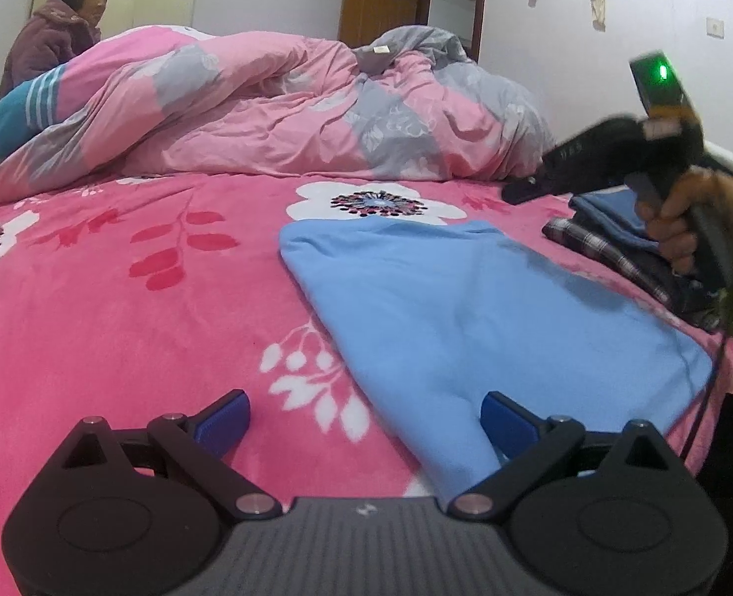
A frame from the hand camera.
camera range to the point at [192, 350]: 17.7 cm
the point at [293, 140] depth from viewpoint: 59.5 cm
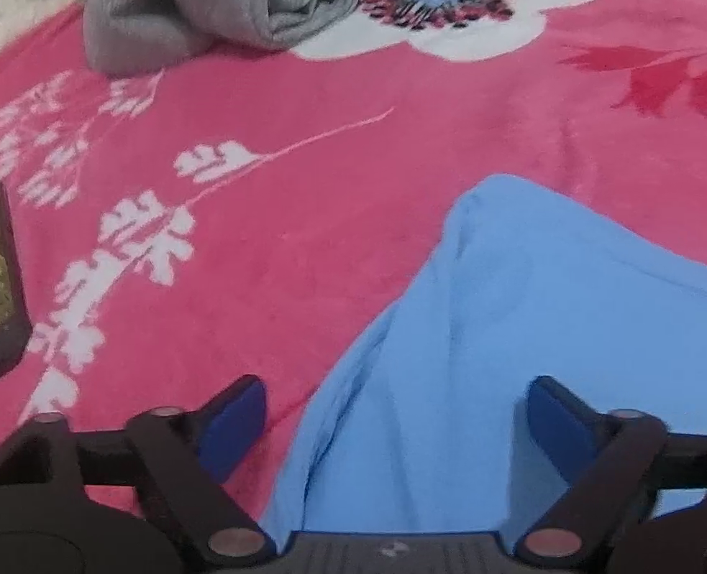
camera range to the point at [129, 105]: 34.6 cm
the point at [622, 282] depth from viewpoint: 18.7 cm
